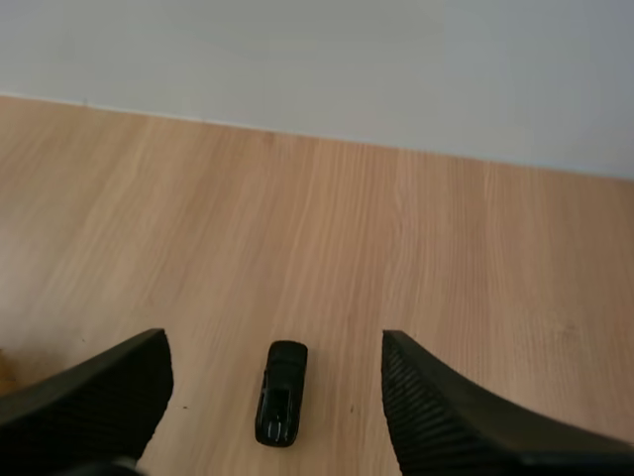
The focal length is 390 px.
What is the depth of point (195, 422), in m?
0.26
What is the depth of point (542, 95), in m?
0.31
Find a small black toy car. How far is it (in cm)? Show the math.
Position in the image: (282, 386)
Edges: (274, 445), (287, 342)
Span in the image = √((287 − 274)² + (445 − 342)²) = 104 px
True span ≈ 6.5 cm
Depth = focal length × true span / span in the image = 390 × 6.5 / 104 = 24.4 cm
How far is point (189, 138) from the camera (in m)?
0.39
